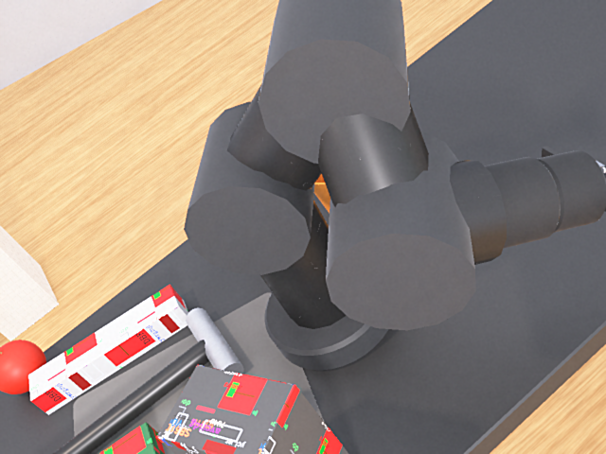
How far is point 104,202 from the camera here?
2.427 m

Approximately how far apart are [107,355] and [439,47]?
643mm

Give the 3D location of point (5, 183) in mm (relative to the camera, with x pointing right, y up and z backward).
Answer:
(-1238, 179, -2866)

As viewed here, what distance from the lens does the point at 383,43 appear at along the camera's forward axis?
1.529ft

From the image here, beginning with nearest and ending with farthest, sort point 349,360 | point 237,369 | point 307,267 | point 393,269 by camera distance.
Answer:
point 393,269 < point 307,267 < point 349,360 < point 237,369

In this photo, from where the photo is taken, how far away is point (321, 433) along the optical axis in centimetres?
53.8

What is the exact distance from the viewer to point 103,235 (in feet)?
7.499

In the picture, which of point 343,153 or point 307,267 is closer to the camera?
point 343,153

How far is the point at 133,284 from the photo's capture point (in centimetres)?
94.1

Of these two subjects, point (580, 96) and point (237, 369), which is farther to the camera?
point (580, 96)

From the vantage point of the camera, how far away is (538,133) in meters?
0.818

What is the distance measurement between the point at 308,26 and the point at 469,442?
37.1 cm

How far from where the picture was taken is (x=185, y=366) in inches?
29.98

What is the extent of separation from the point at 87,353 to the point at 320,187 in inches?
13.60

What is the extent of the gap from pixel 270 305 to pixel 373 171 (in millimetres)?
300

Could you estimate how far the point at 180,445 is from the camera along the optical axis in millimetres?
513

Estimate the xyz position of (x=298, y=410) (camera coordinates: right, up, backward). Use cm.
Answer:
(-0.3, -13.6, -51.1)

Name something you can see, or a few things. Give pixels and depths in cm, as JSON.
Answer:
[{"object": "hammer", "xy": [160, 384], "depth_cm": 75.7}]
